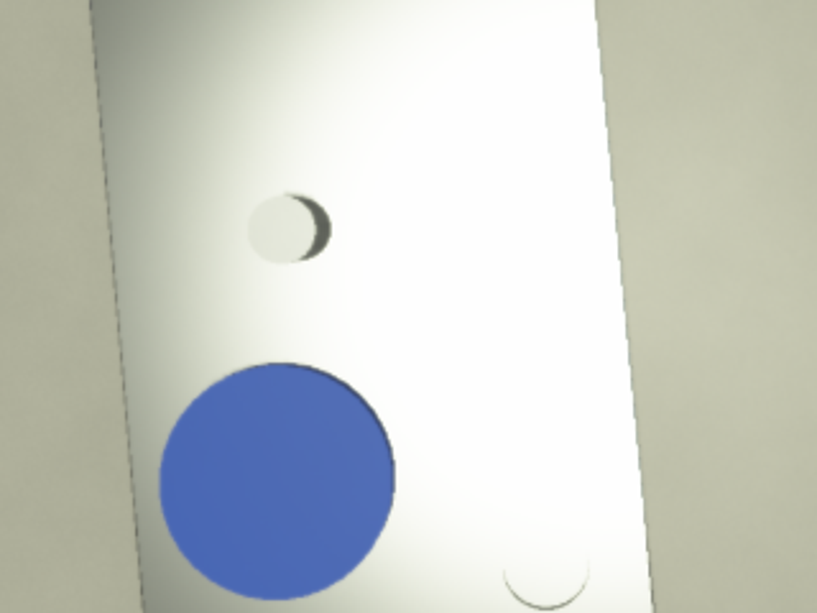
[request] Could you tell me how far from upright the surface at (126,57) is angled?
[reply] Approx. 90°
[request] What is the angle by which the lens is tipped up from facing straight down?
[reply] Approx. 5°
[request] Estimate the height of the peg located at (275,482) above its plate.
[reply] Approx. 8 mm
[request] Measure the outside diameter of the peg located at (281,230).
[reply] Approx. 12 mm
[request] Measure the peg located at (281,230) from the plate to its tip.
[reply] Approx. 24 mm
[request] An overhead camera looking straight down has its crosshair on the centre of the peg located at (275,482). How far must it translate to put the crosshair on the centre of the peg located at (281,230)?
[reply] Approx. 46 mm
